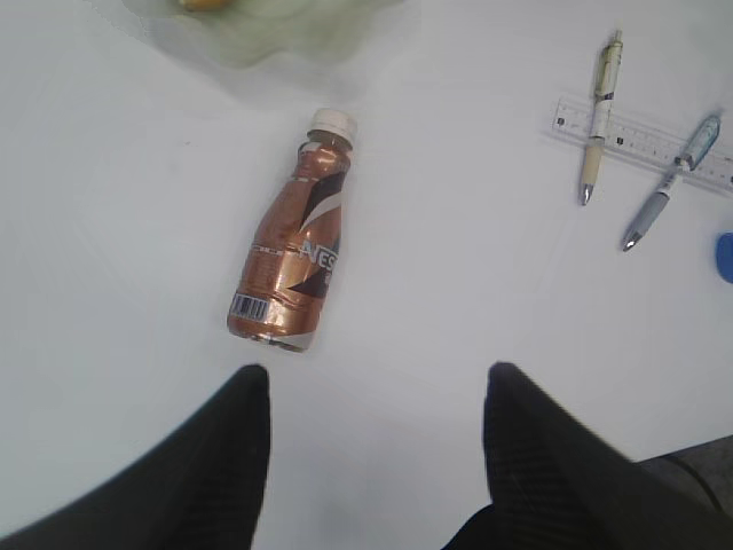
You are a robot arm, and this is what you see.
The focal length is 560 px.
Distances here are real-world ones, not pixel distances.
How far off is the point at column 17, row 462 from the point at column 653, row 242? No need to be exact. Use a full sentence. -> The straight-line distance between the point at column 653, row 242 and the point at column 17, row 462 is 48 cm.
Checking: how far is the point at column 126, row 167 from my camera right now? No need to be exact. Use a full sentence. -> The point at column 126, row 167 lies at roughly 40 cm from the camera.
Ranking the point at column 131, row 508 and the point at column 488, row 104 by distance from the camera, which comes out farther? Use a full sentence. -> Between the point at column 131, row 508 and the point at column 488, row 104, the object deeper in the scene is the point at column 488, row 104.
